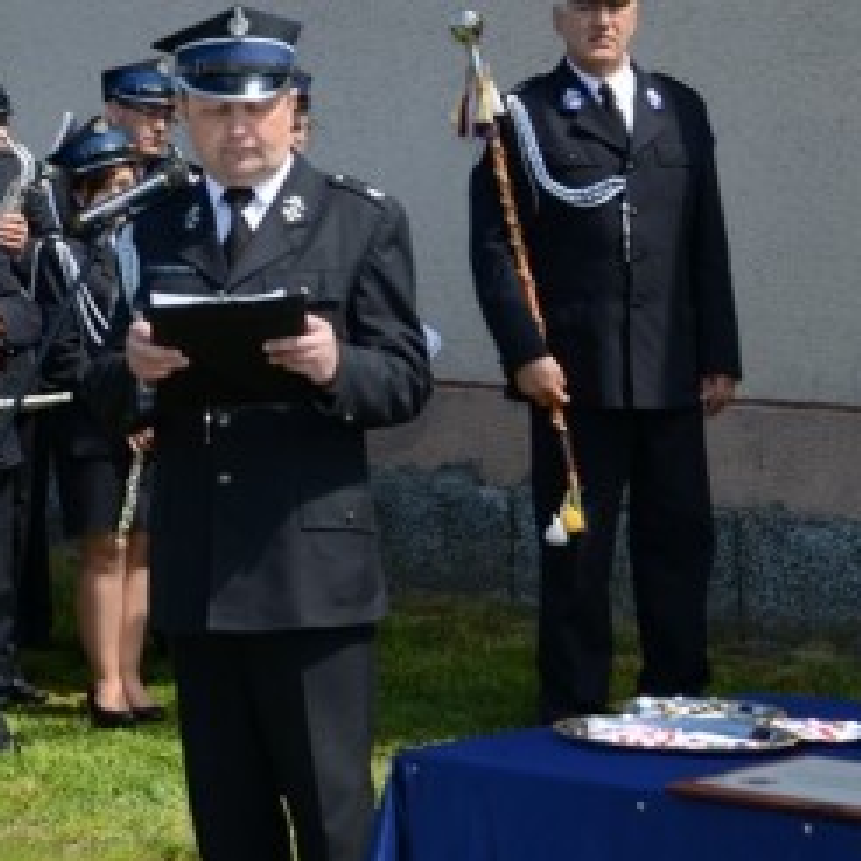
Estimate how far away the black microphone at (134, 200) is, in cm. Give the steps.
Opposite edges: (73, 229), (194, 164)
Physical span parallel to the image plane ≈ 26.5 cm
Span in pixels = √((194 - 73)² + (229 - 164)²) = 137 px
Focal length ≈ 3390 px
Depth = focal length × physical span / span in pixels = 3390 × 26.5 / 137 = 655.7 cm
